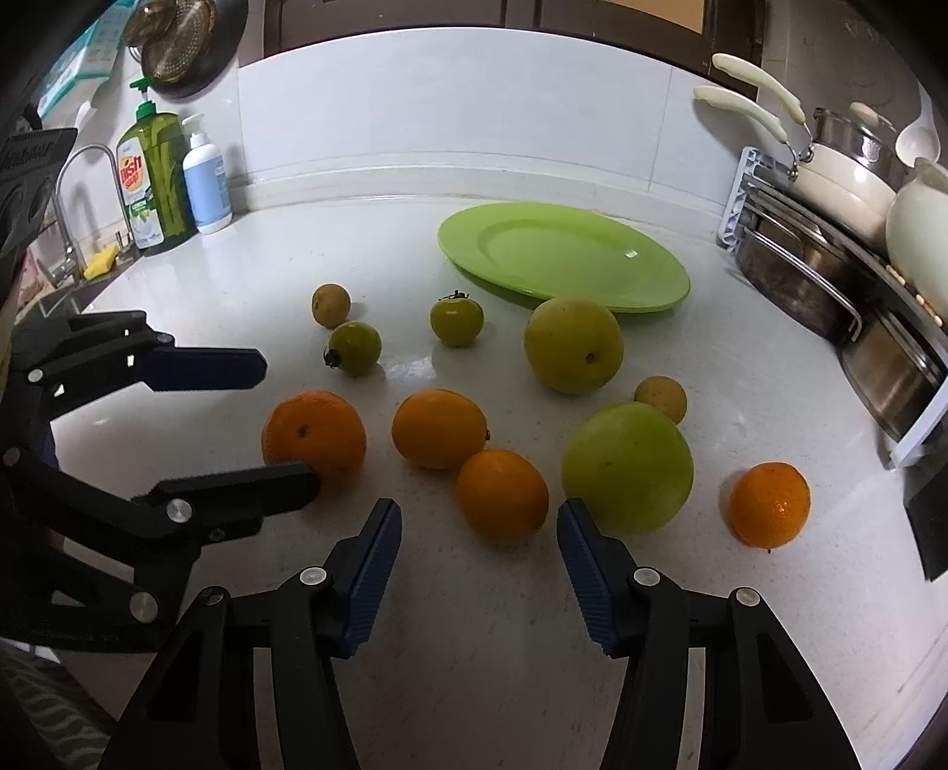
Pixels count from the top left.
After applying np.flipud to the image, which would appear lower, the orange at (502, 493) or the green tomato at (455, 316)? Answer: the green tomato
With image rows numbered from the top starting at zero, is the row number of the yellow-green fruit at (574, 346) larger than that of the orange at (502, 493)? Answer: no
